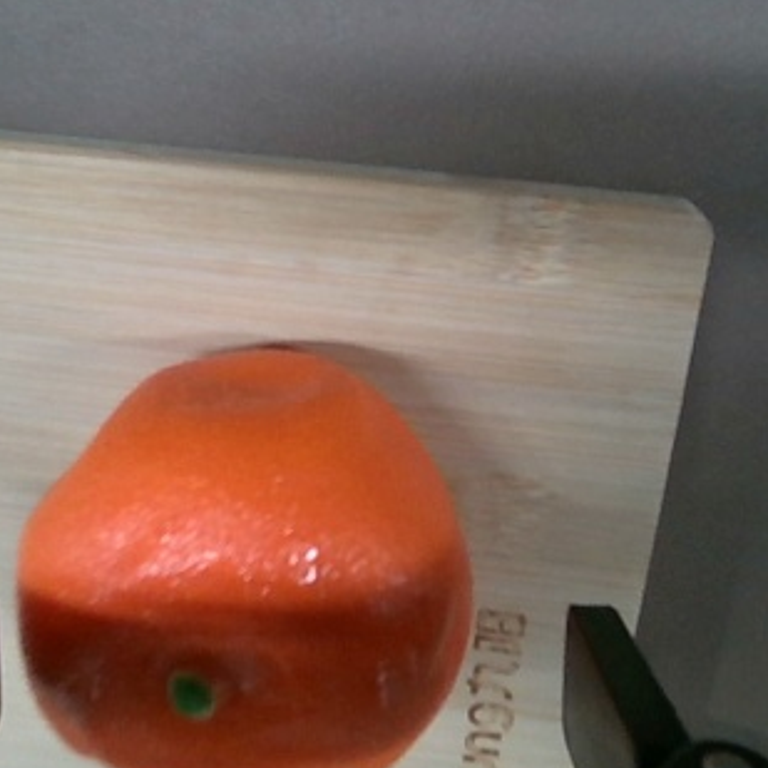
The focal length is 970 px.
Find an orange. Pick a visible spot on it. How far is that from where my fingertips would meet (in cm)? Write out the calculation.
Where the fingertips would meet: at (282, 658), depth ≈ 16.4 cm
Orange: at (244, 580), depth ≈ 13.8 cm
Forward = object depth - fingertip depth = 13.8 - 16.4 = -2.6 cm
Right of the fingertips ≈ -0.4 cm
Down from the fingertips ≈ -2.1 cm
Straight-line distance = √(forward² + right² + down²) = √((-2.6)² + (-0.4)² + (-2.1)²) = 3.4 cm
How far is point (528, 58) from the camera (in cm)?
17.7
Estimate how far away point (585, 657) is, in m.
0.139
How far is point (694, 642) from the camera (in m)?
0.208
